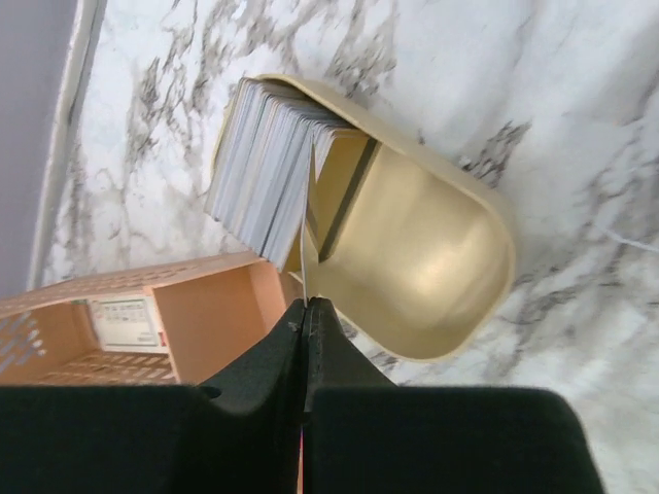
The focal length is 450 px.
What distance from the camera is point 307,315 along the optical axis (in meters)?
0.124

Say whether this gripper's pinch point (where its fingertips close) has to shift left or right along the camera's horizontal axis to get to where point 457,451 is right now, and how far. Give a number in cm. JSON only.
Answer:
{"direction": "right", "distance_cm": 1.6}

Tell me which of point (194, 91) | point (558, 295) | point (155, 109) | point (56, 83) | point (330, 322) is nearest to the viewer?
point (330, 322)

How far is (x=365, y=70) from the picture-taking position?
0.265 metres

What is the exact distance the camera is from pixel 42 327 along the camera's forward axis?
1.397 feet

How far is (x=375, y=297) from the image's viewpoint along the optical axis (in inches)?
11.18

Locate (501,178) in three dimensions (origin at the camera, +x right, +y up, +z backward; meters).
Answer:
(0.093, 0.037, -0.240)

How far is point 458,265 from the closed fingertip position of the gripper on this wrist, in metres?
0.138

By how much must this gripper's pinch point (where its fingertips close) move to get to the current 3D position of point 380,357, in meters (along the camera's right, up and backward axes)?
(0.042, -0.056, -0.157)

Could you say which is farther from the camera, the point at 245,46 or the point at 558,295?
the point at 245,46

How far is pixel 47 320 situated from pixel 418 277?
36.7 cm

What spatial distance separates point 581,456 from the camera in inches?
1.21

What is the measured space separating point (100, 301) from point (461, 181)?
331 millimetres

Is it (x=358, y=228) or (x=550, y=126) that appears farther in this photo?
(x=358, y=228)

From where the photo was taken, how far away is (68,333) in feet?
1.467

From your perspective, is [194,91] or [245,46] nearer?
[245,46]

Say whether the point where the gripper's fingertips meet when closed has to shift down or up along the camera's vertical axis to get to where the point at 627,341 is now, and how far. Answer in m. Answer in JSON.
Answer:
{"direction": "down", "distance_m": 0.028}

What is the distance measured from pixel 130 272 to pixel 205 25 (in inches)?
8.83

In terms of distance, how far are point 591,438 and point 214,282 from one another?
0.250 meters

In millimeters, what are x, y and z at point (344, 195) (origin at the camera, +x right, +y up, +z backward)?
(9, 31, -269)

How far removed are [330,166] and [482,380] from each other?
0.524 feet

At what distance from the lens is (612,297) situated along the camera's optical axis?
0.225m

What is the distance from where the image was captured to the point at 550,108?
22.0cm

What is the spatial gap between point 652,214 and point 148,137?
354 mm

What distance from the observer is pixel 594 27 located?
204 mm

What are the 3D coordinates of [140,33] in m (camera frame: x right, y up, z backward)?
(-0.149, 0.168, -0.351)

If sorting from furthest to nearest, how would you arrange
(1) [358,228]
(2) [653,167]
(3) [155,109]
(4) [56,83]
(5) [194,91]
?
(4) [56,83] > (3) [155,109] > (5) [194,91] > (1) [358,228] > (2) [653,167]
